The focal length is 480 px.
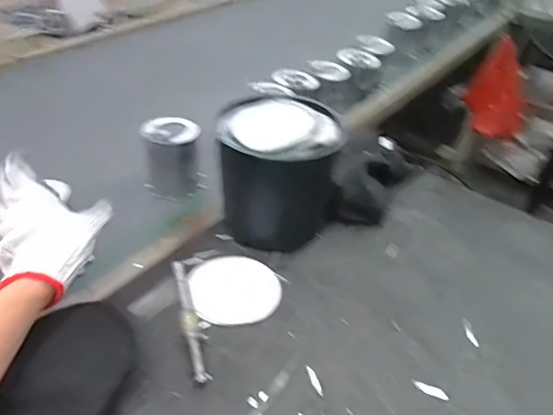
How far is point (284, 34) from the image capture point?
2.203 meters

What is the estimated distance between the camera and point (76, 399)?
1.623 ft

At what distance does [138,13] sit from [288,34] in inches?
31.28

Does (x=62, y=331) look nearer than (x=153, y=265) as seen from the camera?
Yes

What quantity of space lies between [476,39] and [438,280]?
4.097ft

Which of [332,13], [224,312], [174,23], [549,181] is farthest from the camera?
[332,13]

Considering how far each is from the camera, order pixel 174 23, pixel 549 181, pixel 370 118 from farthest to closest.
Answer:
pixel 549 181 → pixel 174 23 → pixel 370 118

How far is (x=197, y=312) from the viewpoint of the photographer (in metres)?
0.627

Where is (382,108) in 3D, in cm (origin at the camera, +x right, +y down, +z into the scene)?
(24.9, -23.1, 113.6)

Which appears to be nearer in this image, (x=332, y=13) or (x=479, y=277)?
(x=479, y=277)

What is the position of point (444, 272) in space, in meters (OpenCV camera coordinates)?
(0.245, 0.095, 0.707)

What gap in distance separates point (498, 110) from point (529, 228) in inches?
57.34

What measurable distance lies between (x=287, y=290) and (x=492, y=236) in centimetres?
35.0

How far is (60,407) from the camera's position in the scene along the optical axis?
0.481 m

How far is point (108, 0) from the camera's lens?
1560 mm

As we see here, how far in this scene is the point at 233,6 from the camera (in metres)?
2.013

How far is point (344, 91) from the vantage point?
46.15 inches

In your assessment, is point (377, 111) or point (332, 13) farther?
point (332, 13)

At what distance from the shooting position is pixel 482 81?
2.097 metres

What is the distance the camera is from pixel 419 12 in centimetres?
147.5

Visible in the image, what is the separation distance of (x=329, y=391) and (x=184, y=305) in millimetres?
209

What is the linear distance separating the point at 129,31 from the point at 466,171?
1.540m

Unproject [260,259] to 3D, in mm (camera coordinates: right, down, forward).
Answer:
(-24, 77, 718)
